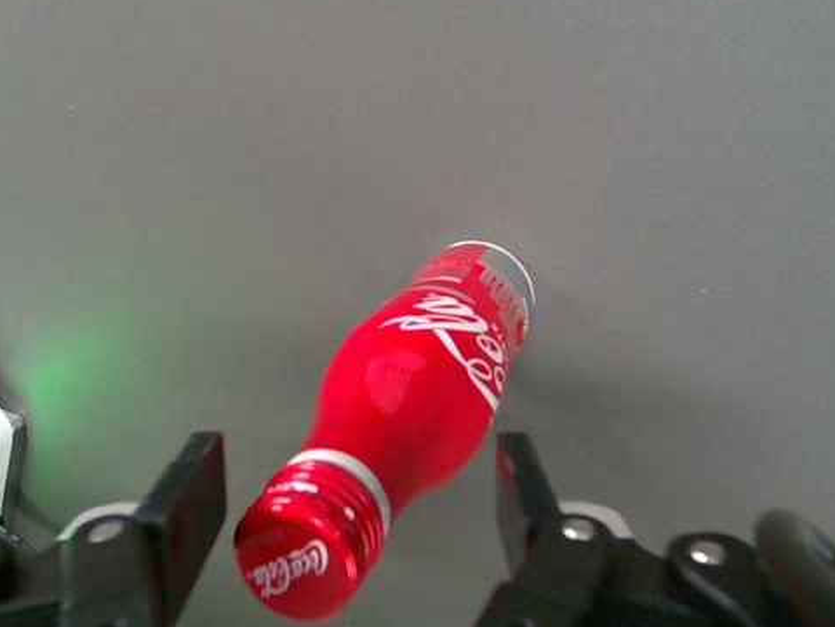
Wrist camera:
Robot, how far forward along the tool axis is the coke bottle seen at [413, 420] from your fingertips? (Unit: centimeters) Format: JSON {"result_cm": 0.8}
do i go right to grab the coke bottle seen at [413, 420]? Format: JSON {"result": true}
